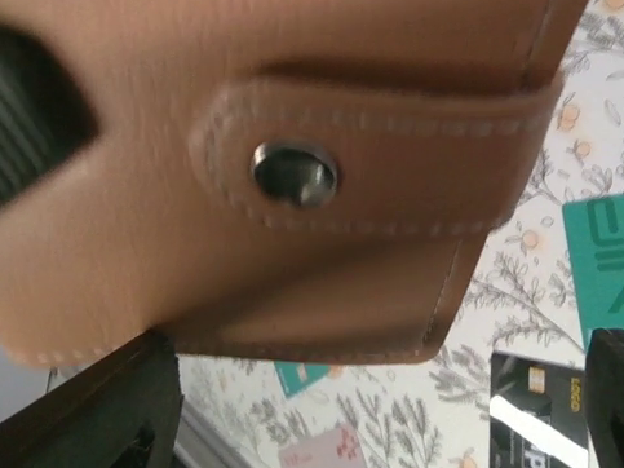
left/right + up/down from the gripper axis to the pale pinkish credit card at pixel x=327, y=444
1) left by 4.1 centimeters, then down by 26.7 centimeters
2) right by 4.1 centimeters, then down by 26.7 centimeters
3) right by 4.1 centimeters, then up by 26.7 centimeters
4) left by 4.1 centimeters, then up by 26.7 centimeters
1
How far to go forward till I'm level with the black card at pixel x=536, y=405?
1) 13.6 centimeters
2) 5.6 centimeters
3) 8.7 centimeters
1
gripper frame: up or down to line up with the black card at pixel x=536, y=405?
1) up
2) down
2
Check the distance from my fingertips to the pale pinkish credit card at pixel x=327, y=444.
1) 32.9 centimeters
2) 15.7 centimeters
1
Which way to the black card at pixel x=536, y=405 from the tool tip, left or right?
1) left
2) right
2
